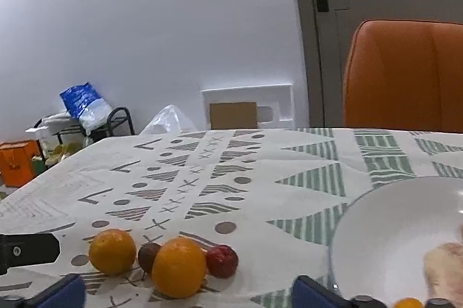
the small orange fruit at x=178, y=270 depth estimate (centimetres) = 24
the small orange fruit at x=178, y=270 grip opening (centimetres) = 4
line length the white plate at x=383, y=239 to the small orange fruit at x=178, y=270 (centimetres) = 15
